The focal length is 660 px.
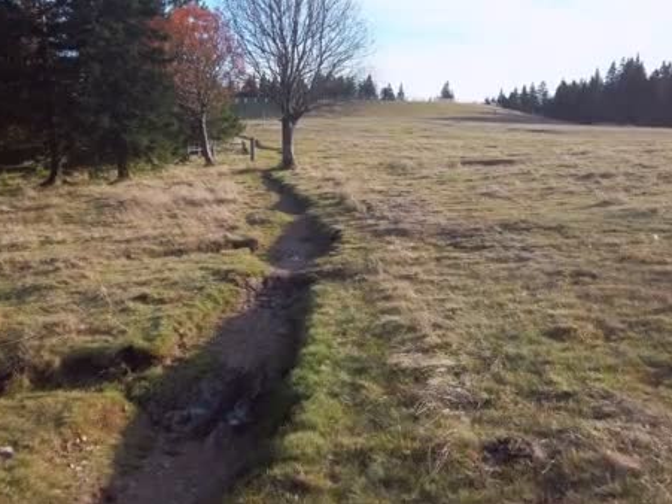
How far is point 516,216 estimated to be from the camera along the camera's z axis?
18917 mm

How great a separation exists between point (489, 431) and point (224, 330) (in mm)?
5206

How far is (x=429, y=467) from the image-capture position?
6.33 meters

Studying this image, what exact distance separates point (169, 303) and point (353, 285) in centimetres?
345

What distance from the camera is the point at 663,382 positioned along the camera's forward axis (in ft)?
26.5

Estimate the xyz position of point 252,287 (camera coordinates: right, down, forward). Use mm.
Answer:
(-1663, 697, 12974)

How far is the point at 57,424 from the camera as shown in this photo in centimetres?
740

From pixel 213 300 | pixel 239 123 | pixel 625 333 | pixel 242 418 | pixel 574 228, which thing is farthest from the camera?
pixel 239 123

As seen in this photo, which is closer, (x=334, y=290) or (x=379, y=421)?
(x=379, y=421)

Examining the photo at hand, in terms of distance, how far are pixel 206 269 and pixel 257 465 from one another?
7.44 m

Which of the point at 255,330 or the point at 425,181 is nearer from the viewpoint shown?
the point at 255,330

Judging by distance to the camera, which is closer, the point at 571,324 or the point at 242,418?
the point at 242,418

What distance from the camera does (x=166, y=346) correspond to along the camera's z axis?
968 cm

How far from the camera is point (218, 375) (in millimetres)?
9130

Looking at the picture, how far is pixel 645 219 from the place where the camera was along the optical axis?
17.5 meters

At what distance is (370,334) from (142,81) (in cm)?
2124

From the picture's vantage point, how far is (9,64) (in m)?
25.1

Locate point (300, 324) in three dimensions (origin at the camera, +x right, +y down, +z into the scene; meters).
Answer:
(-0.60, 1.20, 10.85)

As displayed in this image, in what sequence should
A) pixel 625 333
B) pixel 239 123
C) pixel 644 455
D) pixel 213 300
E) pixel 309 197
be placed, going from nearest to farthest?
1. pixel 644 455
2. pixel 625 333
3. pixel 213 300
4. pixel 309 197
5. pixel 239 123

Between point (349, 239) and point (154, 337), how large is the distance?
7535 millimetres

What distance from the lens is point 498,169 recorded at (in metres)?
31.4

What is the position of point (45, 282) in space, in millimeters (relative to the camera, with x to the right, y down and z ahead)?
(-5733, 603, 12614)

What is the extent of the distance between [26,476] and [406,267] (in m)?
8.81
